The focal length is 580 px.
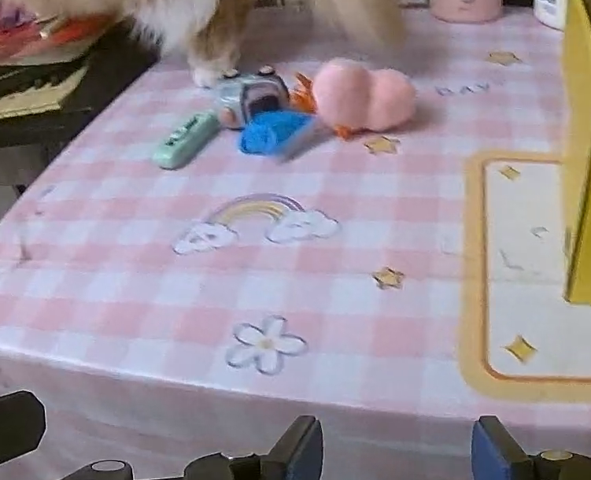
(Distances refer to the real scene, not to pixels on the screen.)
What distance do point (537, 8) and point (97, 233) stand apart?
0.53 m

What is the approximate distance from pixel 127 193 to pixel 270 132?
0.12m

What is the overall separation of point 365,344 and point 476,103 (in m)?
0.27

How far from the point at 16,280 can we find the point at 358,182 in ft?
0.83

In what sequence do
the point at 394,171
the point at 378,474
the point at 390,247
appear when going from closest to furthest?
the point at 378,474
the point at 390,247
the point at 394,171

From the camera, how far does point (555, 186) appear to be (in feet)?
1.21

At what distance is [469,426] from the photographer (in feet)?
0.82

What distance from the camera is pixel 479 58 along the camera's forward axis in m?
0.55

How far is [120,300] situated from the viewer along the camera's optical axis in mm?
350

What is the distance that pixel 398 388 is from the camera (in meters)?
0.27

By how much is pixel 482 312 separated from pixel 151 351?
7.08 inches

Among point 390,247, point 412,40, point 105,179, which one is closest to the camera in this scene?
point 390,247

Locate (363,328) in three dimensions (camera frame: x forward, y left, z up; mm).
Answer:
(301, -35, -46)

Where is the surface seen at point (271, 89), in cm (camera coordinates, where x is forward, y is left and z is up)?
(46.3, 2.2, 12.0)

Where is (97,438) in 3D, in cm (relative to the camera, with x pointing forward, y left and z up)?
(34.2, 12.8, -12.0)

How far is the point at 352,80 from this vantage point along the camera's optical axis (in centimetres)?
41.6

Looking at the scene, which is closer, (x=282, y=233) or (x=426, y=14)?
(x=282, y=233)

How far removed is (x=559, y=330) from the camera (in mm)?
277

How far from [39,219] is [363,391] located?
30.7cm

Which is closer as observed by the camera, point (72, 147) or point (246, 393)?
point (246, 393)

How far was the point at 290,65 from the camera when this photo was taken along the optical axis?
0.59 metres

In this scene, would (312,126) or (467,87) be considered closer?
(312,126)

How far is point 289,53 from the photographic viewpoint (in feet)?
2.03
